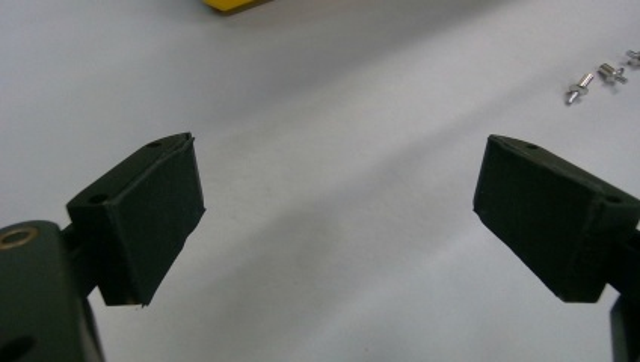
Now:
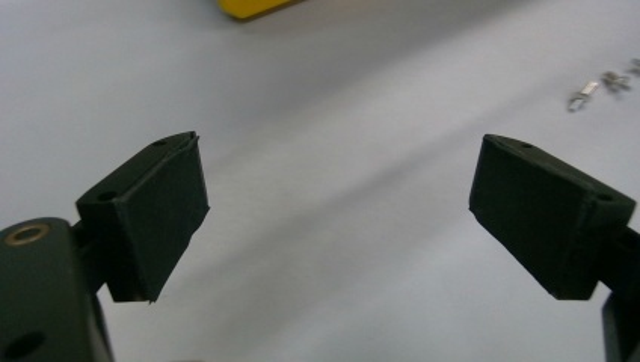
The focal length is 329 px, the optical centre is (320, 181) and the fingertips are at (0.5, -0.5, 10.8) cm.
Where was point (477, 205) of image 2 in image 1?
[482, 207]
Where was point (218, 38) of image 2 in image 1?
[200, 32]
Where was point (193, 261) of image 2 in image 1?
[184, 262]
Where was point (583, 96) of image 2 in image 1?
[579, 88]
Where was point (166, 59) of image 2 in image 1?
[146, 54]
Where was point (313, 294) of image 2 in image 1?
[305, 299]
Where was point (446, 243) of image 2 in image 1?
[445, 243]
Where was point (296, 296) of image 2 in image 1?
[288, 300]
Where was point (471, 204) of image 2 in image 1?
[476, 205]
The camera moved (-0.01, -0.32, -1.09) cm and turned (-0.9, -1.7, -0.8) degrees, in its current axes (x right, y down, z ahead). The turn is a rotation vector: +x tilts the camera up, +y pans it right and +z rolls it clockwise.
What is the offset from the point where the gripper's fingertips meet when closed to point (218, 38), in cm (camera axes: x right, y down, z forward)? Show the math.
Match in image 1: (200, 32)
Lens distortion: small
With the camera's turn undone = (200, 32) rotated by (0.9, 1.7, 0.8) degrees = (212, 26)
Shift in y = 26 - 38 = -12 px
Pixels from centre = 26 - 181 = -155 px
Depth = (focal length * move down - pixels from centre * move ahead) / shift = (329 * (-0.32) - (-155) * (-1.09)) / (-12) = (-105.28 - 168.95) / (-12) = -274.23 / (-12) = 22.9 cm
Right of the camera = (x - centre x) * depth / focal length = (218 - 320) * 22.9 / 329 = -7.1 cm
Down from the camera = (y - centre y) * depth / focal length = (38 - 181) * 22.9 / 329 = -10.0 cm
From the fingertips = (right, down, depth) - fingertips = (-7.1, -10.0, 22.9) - (0.5, -0.5, 10.8) = (-7.6, -9.5, 12.1) cm
Would closing now pinch that exact spot? no
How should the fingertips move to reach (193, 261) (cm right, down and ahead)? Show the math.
Match in image 1: (184, 262)
Lens distortion: small
With the camera's turn undone = (184, 262) rotated by (0.9, 1.7, 0.8) degrees = (195, 254)
Shift in y = 254 - 261 = -7 px, too small to triangulate
Depth ≈ 15.5 cm
Right of the camera = (x - centre x) * depth / focal length = (193 - 320) * 15.5 / 329 = -6.0 cm
Down from the camera = (y - centre y) * depth / focal length = (261 - 181) * 15.5 / 329 = 3.8 cm
From the fingertips = (right, down, depth) - fingertips = (-6.0, 3.8, 15.5) - (0.5, -0.5, 10.8) = (-6.5, 4.3, 4.7) cm
Would closing now pinch that exact spot? no
